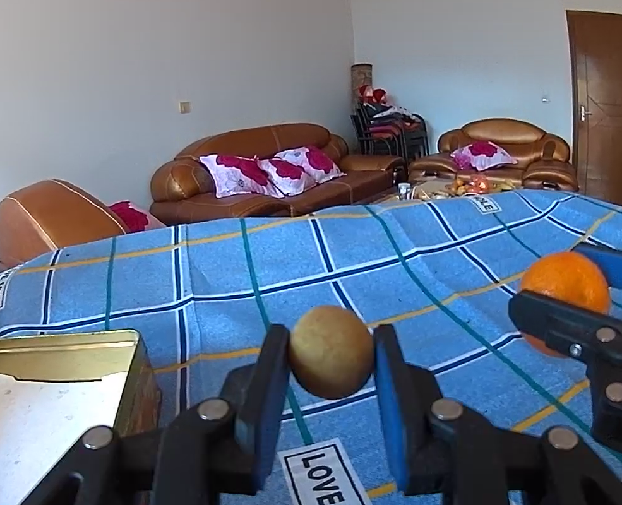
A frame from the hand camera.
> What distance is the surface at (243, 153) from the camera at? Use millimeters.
Approx. 2865mm.
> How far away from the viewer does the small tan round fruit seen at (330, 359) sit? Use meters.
Approx. 0.104m.
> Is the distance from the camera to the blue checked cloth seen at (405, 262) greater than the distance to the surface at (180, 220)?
No.
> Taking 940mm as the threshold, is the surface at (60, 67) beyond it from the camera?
Yes.
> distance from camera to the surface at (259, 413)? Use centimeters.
Approx. 8.0cm.
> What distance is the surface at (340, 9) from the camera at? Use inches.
Approx. 156.3in.
